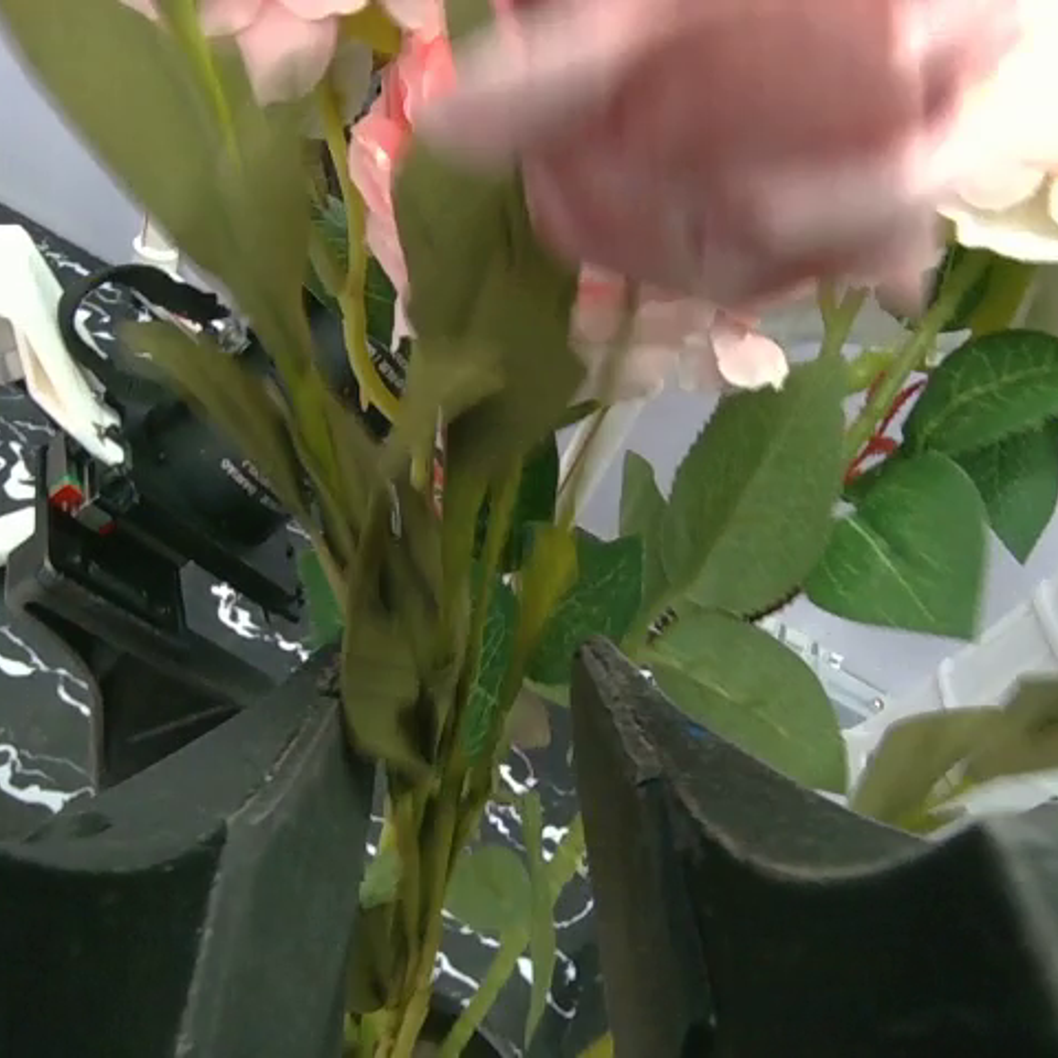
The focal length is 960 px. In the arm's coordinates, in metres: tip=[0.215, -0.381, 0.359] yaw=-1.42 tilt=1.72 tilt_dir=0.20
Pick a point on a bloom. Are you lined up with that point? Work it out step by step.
Bloom: pixel (794, 137)
Where the gripper would land if lowered vertically: below the picture
Gap right in the picture: about 0.008 m
Gap up in the picture: about 0.012 m
Picture right, in the arm's axes = (cos(yaw), sin(yaw)) = (cos(-1.42), sin(-1.42)) = (0.150, -0.989)
Picture up, in the arm's axes = (-sin(yaw), cos(yaw)) = (0.989, 0.150)
Move = gap right * picture right + gap up * picture up = 0.008 * (0.150, -0.989) + 0.012 * (0.989, 0.150) = (0.013, -0.006) m
Target = tip + move = (0.215, -0.381) + (0.013, -0.006) = (0.228, -0.387) m
Distance to move = sqrt(0.013^2 + (-0.006)^2) = 0.014 m
Lined up (within 0.02 m)? 0.014 < 0.02, so yes
